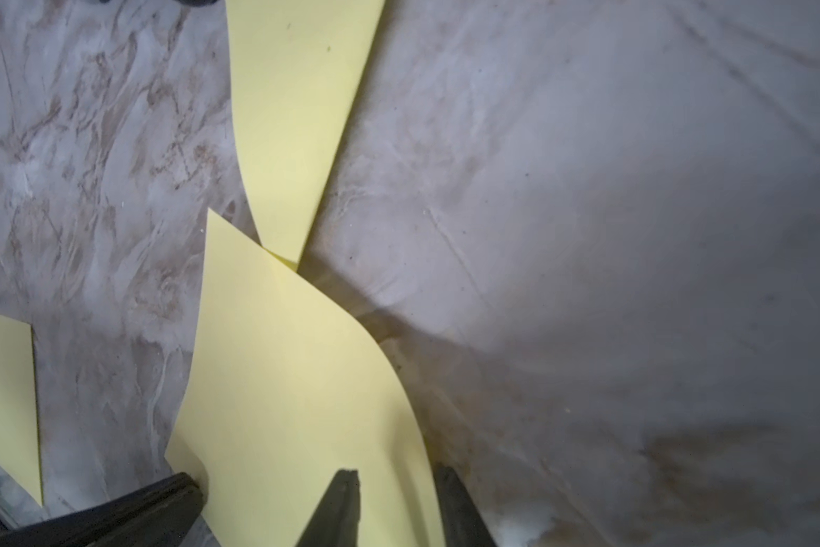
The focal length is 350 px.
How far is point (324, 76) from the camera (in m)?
0.11
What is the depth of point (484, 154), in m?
0.10
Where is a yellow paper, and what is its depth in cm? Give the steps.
Location: (9, 367)
Opposite edges: (4, 317), (16, 481)
Span in pixels = √((16 - 4)² + (481 - 317)²) = 164 px
Physical span ≈ 14.3 cm
Depth = focal length × physical span / span in pixels = 350 × 14.3 / 164 = 30.5 cm
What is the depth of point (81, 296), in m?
0.24
